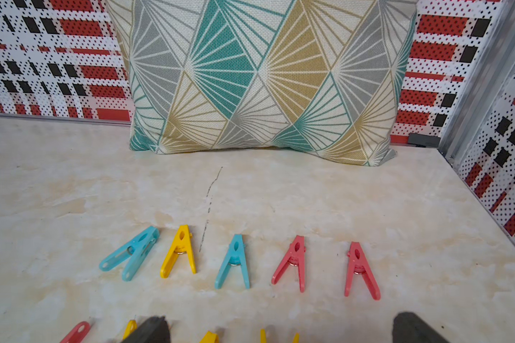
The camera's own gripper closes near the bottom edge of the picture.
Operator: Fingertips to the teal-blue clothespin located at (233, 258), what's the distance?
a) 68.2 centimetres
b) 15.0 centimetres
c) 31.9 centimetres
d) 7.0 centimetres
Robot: b)
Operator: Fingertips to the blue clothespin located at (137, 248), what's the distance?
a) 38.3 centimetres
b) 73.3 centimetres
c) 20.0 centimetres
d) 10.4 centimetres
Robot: c)
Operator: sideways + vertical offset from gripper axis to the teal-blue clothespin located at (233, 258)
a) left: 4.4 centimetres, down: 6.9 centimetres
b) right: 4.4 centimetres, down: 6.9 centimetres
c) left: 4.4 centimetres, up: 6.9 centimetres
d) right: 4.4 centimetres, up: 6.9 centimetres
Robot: a)
